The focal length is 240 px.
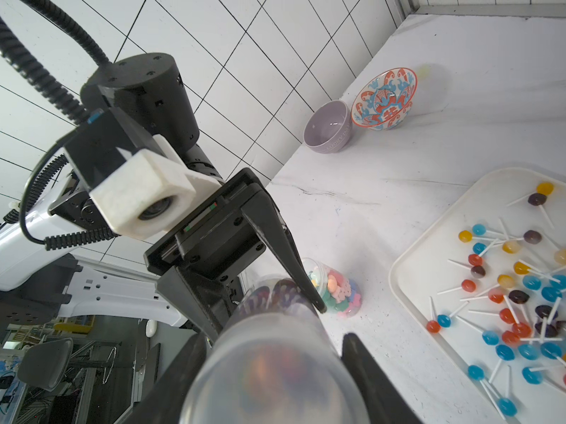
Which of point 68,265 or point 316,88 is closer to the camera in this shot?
point 68,265

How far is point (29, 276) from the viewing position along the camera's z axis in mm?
288

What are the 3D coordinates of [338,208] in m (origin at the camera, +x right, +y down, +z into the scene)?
(0.114, -0.007, 0.497)

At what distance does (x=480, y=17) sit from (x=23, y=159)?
940mm

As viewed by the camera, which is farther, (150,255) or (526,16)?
(526,16)

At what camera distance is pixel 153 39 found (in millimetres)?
458

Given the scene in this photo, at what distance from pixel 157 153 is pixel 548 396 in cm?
39.1

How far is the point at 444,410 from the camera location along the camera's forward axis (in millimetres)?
284

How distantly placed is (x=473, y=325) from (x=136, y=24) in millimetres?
695

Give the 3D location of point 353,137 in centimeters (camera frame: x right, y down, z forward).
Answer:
(15.9, -15.6, 54.3)

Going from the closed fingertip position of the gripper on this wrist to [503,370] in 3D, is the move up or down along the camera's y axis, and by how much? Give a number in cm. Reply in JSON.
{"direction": "down", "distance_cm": 10.9}

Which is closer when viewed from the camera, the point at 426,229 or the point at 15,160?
the point at 426,229

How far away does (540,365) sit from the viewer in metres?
0.25

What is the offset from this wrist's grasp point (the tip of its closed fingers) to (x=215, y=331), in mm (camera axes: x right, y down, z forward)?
(-40, 21, 55)

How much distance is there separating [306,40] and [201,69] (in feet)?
0.84

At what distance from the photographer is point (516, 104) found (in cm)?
35.4

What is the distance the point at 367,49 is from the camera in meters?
0.63

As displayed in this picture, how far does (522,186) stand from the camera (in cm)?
31.1

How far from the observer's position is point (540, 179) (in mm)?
304

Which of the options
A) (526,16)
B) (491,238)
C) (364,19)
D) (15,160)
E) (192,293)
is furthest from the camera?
(364,19)

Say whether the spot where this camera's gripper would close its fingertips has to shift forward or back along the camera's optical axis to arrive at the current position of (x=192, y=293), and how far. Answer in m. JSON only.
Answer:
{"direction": "forward", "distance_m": 0.058}

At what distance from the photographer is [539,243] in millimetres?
283

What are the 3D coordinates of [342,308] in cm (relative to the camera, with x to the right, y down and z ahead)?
(9.1, 13.8, 36.7)

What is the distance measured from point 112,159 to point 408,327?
1.261 feet

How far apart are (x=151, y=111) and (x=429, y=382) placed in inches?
15.93

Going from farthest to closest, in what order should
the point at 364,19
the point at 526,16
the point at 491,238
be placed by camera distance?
1. the point at 364,19
2. the point at 526,16
3. the point at 491,238

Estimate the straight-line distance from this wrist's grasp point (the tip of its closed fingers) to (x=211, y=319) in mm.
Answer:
74
